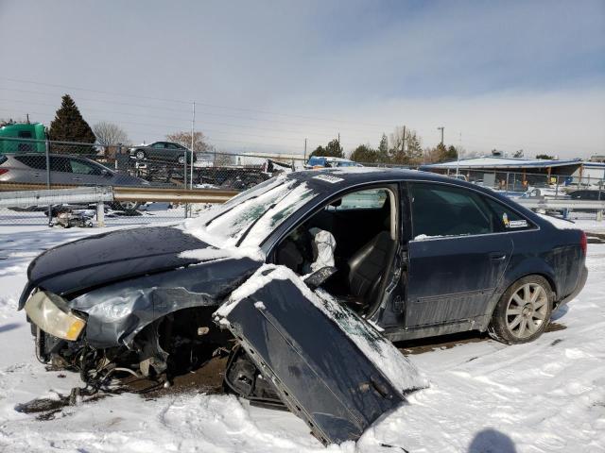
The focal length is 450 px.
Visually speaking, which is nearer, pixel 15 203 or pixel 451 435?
pixel 451 435

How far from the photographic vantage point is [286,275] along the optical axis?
2.96 meters

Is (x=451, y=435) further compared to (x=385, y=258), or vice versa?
(x=385, y=258)

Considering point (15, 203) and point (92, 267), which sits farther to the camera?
point (15, 203)

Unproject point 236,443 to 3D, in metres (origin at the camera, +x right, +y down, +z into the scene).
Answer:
(-0.37, 1.22, 2.55)

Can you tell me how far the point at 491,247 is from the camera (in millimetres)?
3934

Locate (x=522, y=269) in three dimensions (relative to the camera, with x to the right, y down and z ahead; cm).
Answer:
(197, 39, 407)

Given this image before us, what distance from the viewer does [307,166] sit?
1461 centimetres

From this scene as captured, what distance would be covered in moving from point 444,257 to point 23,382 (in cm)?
322

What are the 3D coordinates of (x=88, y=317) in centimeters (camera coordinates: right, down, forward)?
(-124, 53, 263)

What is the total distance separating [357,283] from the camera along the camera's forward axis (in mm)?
3943

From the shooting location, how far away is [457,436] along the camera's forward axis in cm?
270

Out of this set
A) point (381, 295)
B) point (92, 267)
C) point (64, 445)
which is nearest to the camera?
point (64, 445)

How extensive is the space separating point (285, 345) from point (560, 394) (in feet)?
6.92

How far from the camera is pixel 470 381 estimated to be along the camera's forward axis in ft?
11.2

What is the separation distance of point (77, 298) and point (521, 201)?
12330 millimetres

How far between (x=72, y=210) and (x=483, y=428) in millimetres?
9439

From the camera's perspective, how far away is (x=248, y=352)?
2607 mm

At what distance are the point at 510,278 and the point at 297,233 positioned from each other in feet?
6.47

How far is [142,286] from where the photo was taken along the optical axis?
2.70m

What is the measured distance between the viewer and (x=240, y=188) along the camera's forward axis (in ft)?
49.1

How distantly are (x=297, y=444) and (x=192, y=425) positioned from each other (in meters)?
0.65

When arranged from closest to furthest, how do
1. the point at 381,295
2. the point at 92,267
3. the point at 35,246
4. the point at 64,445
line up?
1. the point at 64,445
2. the point at 92,267
3. the point at 381,295
4. the point at 35,246
